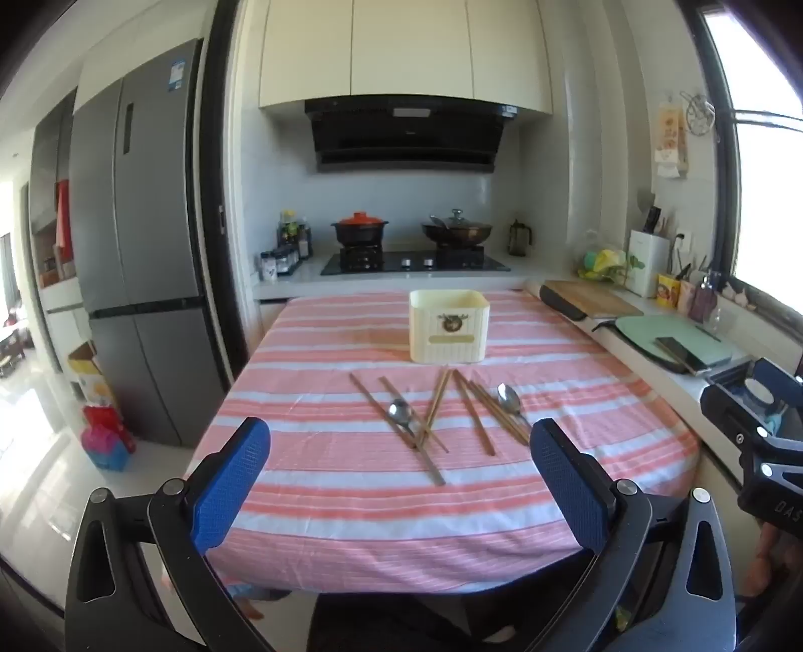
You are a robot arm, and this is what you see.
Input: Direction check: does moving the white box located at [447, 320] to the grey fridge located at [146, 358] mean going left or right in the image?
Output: left
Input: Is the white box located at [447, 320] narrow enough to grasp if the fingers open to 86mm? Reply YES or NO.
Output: NO.
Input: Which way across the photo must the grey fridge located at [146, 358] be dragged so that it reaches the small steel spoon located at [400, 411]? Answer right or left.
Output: right
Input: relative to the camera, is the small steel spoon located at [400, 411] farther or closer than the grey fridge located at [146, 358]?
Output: closer
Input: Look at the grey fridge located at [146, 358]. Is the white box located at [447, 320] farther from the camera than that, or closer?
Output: closer
